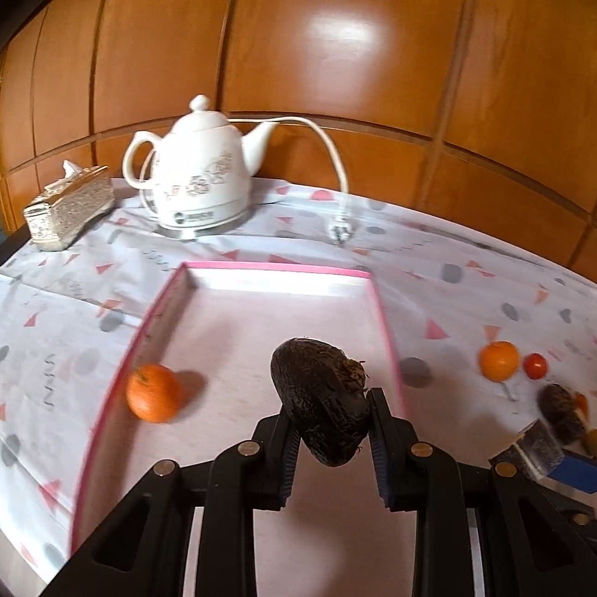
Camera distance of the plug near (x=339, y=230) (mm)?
approximately 365 mm
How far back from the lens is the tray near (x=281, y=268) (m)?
approximately 0.261 m
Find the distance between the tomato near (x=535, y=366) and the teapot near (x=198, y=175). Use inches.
approximately 17.5 in
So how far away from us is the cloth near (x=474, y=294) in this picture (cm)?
approximately 33.6 cm
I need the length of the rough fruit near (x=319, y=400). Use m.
approximately 0.047 m
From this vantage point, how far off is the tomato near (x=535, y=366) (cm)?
approximately 23.8 cm
